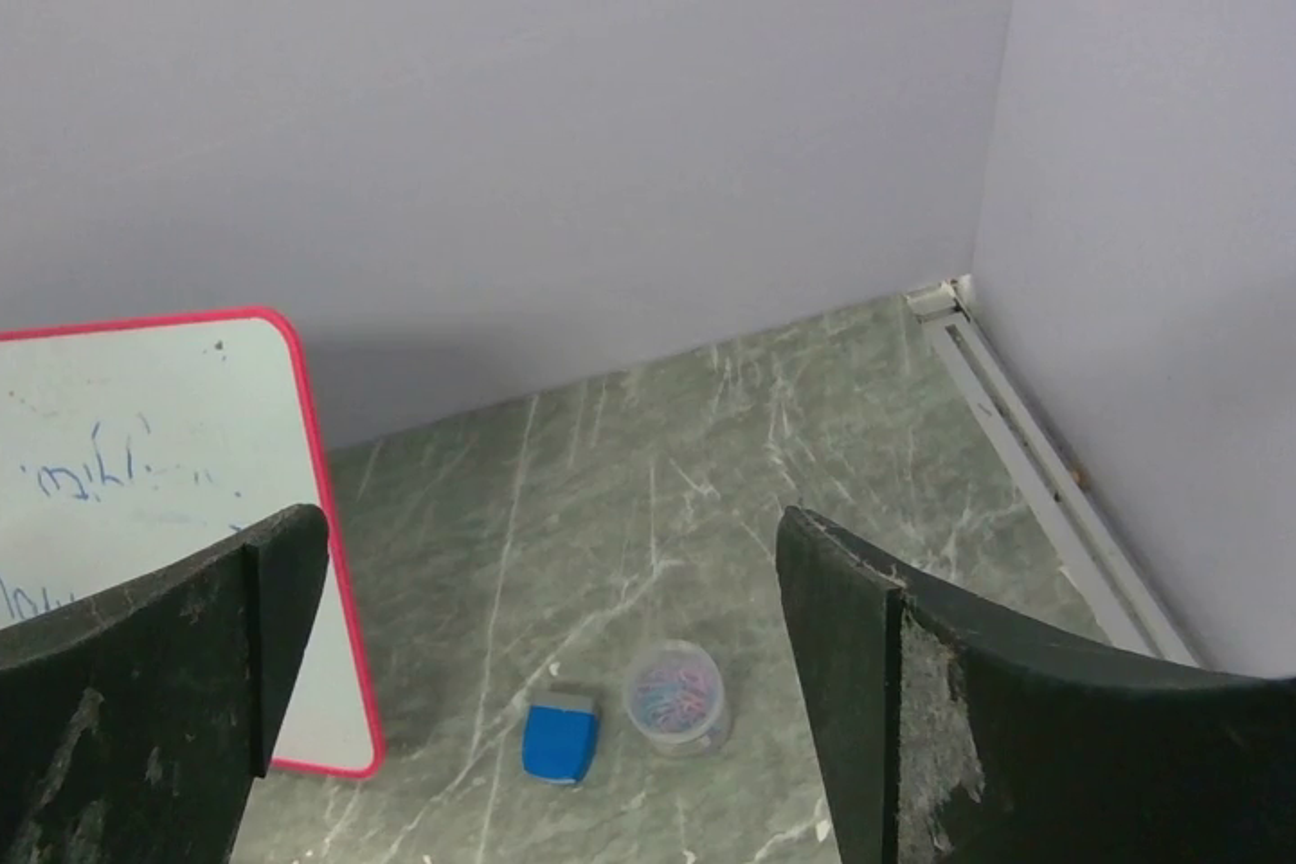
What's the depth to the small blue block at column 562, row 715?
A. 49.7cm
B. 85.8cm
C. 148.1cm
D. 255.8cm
A
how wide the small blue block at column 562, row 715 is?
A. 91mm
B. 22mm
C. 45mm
C
